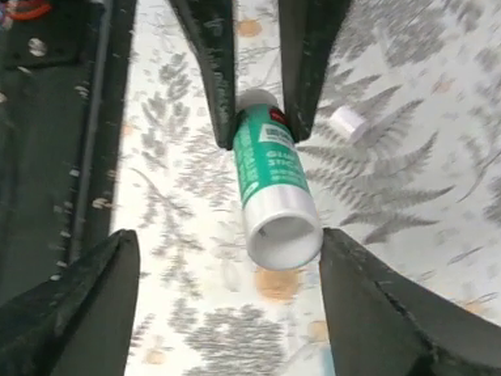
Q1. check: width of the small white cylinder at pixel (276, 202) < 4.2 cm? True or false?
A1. True.

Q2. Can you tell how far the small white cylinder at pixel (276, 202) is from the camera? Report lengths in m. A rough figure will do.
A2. 0.14

